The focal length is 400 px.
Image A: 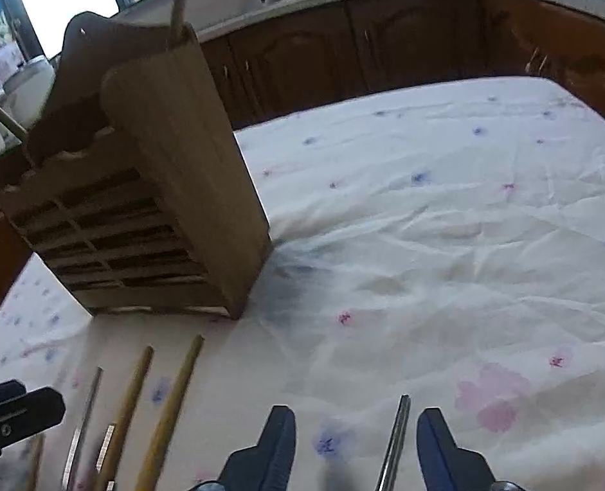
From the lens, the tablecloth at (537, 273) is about 16.3 centimeters away.
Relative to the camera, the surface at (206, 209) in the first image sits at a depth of 18.8 centimeters.
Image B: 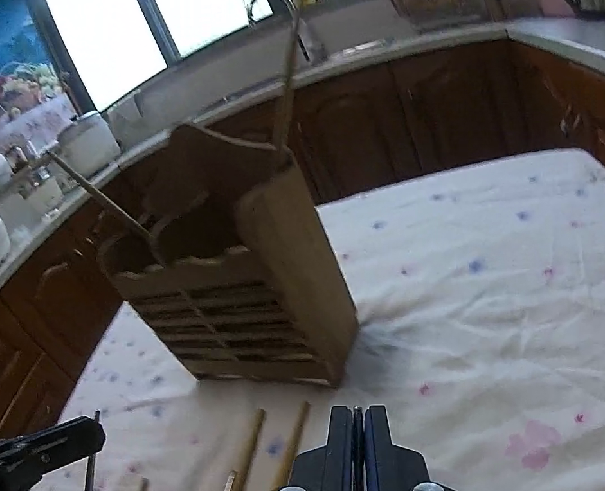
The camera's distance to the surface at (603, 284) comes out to 21.9 centimeters.
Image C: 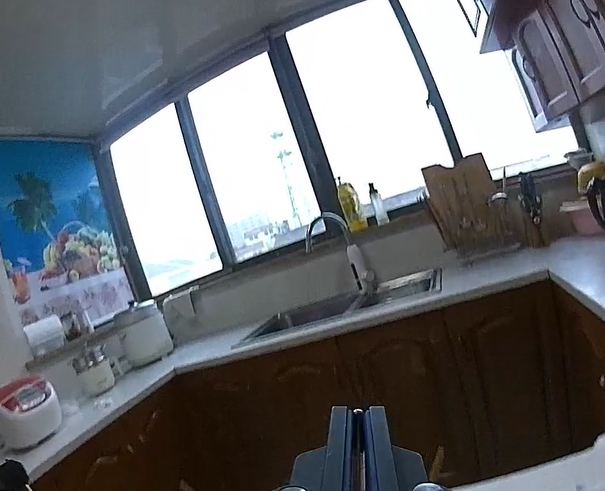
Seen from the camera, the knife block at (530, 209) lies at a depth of 132.6 centimeters.
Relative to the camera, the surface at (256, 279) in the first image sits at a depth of 22.5 centimeters.
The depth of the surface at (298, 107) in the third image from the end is 118.6 centimeters.
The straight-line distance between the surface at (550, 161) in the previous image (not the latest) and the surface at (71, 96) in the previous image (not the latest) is 251.2 centimeters.
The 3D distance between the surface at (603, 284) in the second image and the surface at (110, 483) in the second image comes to 41.3 centimeters.
